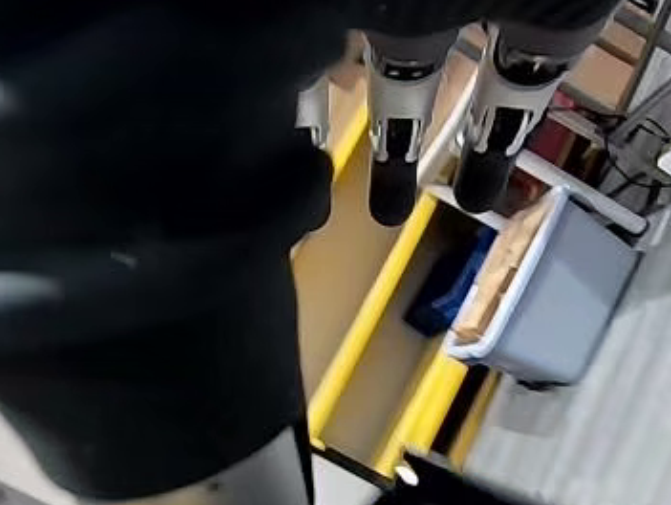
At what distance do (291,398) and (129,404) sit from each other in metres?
0.026

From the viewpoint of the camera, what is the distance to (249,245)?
0.068m

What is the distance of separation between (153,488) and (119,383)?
23 millimetres

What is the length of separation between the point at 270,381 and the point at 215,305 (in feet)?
0.065

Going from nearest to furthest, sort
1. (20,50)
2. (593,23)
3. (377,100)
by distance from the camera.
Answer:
(20,50), (593,23), (377,100)

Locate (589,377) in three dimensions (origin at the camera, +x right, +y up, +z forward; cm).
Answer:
(66.5, -33.0, 146.3)

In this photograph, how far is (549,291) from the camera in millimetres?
1432

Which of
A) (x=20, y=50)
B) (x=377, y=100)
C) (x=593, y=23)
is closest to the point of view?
(x=20, y=50)

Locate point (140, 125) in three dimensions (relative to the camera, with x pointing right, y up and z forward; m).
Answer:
(-0.018, 0.011, 0.055)

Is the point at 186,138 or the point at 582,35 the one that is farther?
the point at 582,35

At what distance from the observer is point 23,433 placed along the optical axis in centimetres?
8.2

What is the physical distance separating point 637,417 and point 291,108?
135.1 cm

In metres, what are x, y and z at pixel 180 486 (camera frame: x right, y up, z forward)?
(-0.025, -0.037, 0.088)

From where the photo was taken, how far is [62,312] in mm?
63

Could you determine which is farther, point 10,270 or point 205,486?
point 205,486

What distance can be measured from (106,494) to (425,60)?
9.6 centimetres

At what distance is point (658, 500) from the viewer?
99.2 cm

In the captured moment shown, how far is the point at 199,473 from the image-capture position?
88 millimetres

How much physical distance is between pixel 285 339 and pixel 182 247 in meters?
0.026

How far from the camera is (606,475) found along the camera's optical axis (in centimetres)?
117.4

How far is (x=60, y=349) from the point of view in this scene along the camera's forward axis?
0.069 m

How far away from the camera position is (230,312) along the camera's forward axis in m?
0.074

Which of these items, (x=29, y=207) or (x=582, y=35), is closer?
(x=29, y=207)
